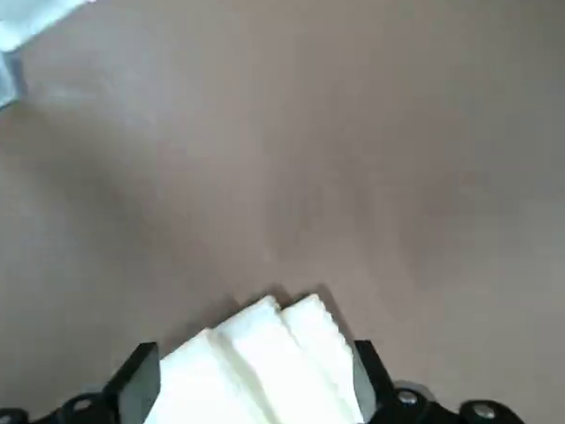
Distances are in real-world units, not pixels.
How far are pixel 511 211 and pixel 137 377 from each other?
19.3cm

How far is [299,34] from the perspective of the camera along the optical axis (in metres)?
0.223

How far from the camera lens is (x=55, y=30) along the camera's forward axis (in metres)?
0.263

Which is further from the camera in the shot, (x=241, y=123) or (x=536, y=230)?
(x=241, y=123)

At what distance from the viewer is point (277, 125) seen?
0.739 ft

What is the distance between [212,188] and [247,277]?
0.198 ft

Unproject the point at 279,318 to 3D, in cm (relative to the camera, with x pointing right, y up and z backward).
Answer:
(-0.2, -6.2, -21.3)

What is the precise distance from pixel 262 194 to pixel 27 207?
179mm

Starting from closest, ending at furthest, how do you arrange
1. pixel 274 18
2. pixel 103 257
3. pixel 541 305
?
pixel 541 305 → pixel 274 18 → pixel 103 257

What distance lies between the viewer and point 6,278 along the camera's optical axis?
0.268 metres

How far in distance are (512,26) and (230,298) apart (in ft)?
0.721

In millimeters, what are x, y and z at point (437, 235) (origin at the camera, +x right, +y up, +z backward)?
(86, -13, -203)

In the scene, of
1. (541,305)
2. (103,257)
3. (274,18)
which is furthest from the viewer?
(103,257)

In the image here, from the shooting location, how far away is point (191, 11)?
240 millimetres

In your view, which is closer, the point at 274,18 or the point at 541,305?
the point at 541,305

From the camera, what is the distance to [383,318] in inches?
8.16

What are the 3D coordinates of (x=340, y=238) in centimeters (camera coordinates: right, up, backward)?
(3.4, -1.6, -21.5)

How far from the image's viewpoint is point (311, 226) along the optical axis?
21.9 cm

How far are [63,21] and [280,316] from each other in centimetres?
25.6

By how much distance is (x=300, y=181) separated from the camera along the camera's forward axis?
221 millimetres

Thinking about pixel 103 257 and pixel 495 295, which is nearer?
pixel 495 295

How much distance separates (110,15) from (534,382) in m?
0.342

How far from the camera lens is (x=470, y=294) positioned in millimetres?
198
